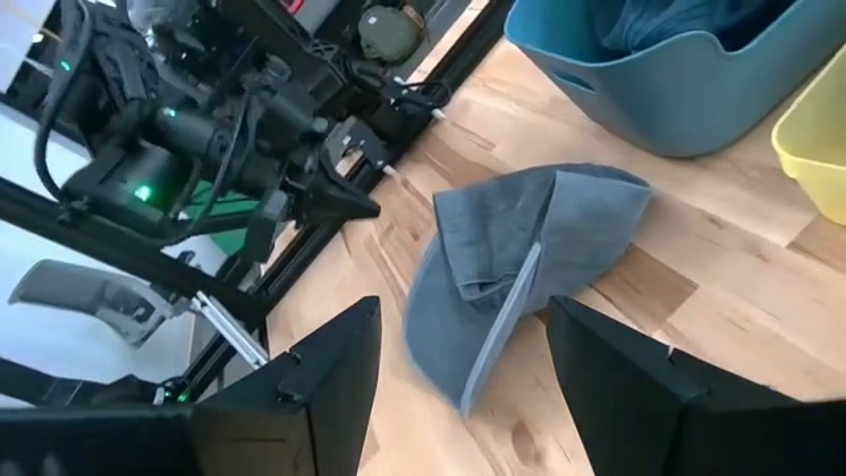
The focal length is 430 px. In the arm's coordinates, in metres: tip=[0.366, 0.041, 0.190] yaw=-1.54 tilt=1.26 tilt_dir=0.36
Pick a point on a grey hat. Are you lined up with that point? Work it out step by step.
Grey hat: at (504, 230)
Going straight down, the gripper lands at: (736, 472)
Gap right in the picture ≈ -0.091 m
Gap up in the picture ≈ 0.213 m
Picture right, in the arm's axes = (cos(yaw), sin(yaw)) = (cos(-1.54), sin(-1.54)) = (0.031, -1.000)
Picture up, in the arm's axes = (-sin(yaw), cos(yaw)) = (1.000, 0.031)
Move = gap right × picture right + gap up × picture up = -0.091 × (0.031, -1.000) + 0.213 × (1.000, 0.031) = (0.210, 0.098) m
New position = tip + move = (0.366, 0.041) + (0.210, 0.098) = (0.576, 0.139) m
Distance to move = √(0.210² + 0.098²) = 0.232 m
Lined up (within 0.02 m)? 0.232 ≥ 0.02, so no
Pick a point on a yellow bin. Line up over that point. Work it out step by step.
Yellow bin: at (809, 132)
Going straight down, the gripper lands at: (736, 472)
Gap right in the picture ≈ 0.112 m
Gap up in the picture ≈ 0.134 m
Picture right, in the arm's axes = (cos(yaw), sin(yaw)) = (cos(-1.54), sin(-1.54)) = (0.031, -1.000)
Picture up, in the arm's axes = (-sin(yaw), cos(yaw)) = (1.000, 0.031)
Move = gap right × picture right + gap up × picture up = 0.112 × (0.031, -1.000) + 0.134 × (1.000, 0.031) = (0.137, -0.108) m
New position = tip + move = (0.366, 0.041) + (0.137, -0.108) = (0.503, -0.067) m
Distance to move = √(0.137² + (-0.108)²) = 0.174 m
Lined up before moving (within 0.02 m)? 0.174 ≥ 0.02, so no
